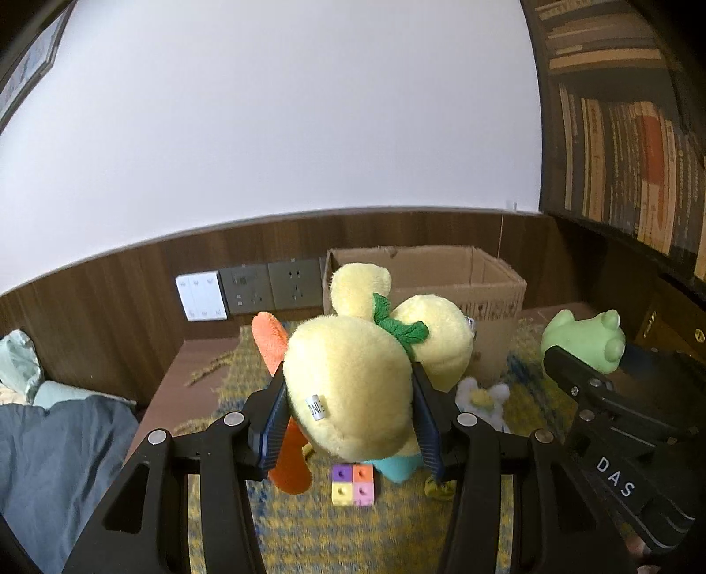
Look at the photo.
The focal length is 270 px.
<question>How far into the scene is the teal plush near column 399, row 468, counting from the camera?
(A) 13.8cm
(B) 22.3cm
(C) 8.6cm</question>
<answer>B</answer>
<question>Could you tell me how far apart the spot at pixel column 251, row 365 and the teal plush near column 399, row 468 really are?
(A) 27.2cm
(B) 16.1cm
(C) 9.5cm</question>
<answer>A</answer>
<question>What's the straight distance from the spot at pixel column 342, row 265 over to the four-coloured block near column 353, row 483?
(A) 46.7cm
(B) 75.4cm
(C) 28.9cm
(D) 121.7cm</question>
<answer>C</answer>
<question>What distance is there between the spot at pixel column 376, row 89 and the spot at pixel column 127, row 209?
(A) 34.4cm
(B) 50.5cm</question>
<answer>B</answer>
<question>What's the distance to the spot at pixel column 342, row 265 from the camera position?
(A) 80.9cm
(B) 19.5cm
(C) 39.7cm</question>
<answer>C</answer>
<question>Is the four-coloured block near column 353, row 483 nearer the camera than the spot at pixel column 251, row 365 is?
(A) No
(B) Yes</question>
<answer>B</answer>
